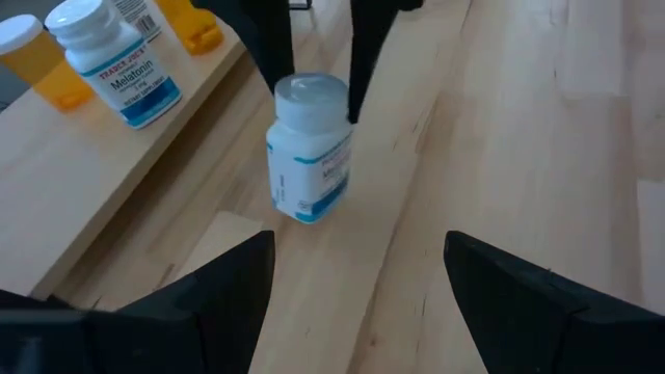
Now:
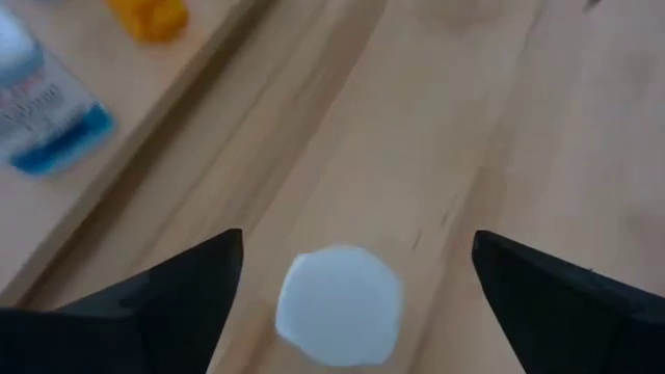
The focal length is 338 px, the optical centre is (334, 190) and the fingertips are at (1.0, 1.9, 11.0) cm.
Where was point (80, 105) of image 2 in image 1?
[161, 76]
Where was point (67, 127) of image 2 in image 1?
[154, 85]
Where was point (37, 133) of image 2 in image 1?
[139, 90]
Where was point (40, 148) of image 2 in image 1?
[139, 99]
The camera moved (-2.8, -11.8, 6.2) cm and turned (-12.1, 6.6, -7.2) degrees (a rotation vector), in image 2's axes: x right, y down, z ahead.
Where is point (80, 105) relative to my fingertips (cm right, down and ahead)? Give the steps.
Match in image 1: (161, 76)
Lens distortion: small
With the camera's turn undone = (161, 76) rotated by (12.1, -6.6, 7.2) degrees = (109, -52)
Disparity in y = -52 − 105 = -157 px
Pixels from centre = -52 − 190 = -242 px
Depth = (focal length × move down − pixels from centre × move ahead) / disparity = (338 × (-11.8) − (-242) × 6.2) / (-157) = (-3988.4 − (-1500.4)) / (-157) = -2488 / (-157) = 15.8 cm
Right of the camera ≈ -12.0 cm
Down from the camera ≈ -4.1 cm
Offset = (right, down, depth) − fingertips = (-12.0, -4.1, 15.8) − (1.0, 1.9, 11.0) = (-13.0, -6.0, 4.8) cm
Would the fingertips close on that exact spot? no
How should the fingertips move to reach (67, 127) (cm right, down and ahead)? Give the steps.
Match in image 1: (154, 85)
Lens distortion: small
With the camera's turn undone = (154, 85) rotated by (12.1, -6.6, 7.2) degrees = (100, -42)
Disparity in y = -42 − 127 = -169 px
Pixels from centre = -42 − 190 = -232 px
Depth = (focal length × move down − pixels from centre × move ahead) / disparity = (338 × (-11.8) − (-232) × 6.2) / (-169) = (-3988.4 − (-1438.4)) / (-169) = -2550 / (-169) = 15.1 cm
Right of the camera ≈ -12.1 cm
Down from the camera ≈ -2.9 cm
Offset = (right, down, depth) − fingertips = (-12.1, -2.9, 15.1) − (1.0, 1.9, 11.0) = (-13.1, -4.8, 4.1) cm
Would the fingertips close on that exact spot? no
